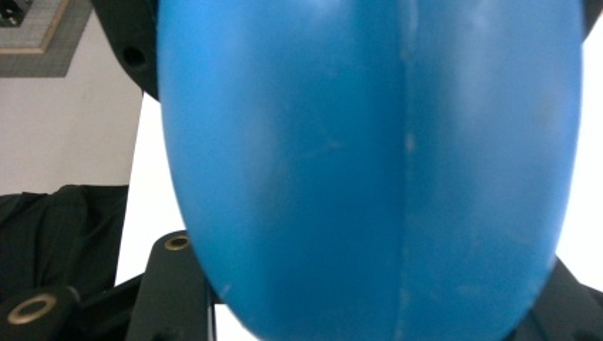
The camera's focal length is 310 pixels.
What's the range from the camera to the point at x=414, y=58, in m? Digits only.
0.044
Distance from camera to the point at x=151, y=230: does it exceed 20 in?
nope
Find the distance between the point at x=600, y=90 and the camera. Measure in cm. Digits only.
29.9
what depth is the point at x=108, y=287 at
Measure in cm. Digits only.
31.4
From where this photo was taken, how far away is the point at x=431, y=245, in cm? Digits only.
5.2
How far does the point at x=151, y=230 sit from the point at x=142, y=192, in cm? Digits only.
3.3
